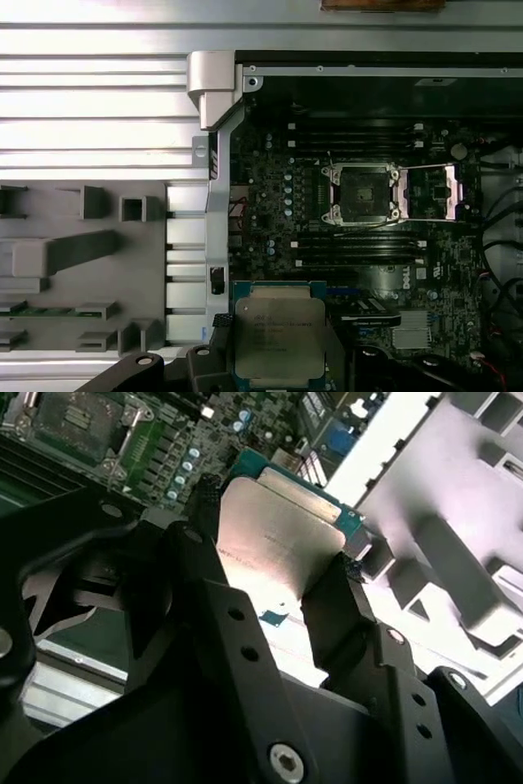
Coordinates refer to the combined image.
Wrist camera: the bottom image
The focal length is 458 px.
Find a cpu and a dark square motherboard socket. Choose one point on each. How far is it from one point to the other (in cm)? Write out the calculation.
Cpu: pixel (280, 534), depth ≈ 14.6 cm
Dark square motherboard socket: pixel (84, 408), depth ≈ 34.9 cm
Offset in the image plane ≈ 17.3 cm
Depth offset = 34.9 − 14.6 = 20.3 cm
Distance = √(offset in the image plane² + depth offset²) = √(17.3² + 20.3²) = 26.7 cm
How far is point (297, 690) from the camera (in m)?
0.09
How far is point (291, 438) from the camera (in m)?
0.35
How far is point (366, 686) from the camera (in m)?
0.10
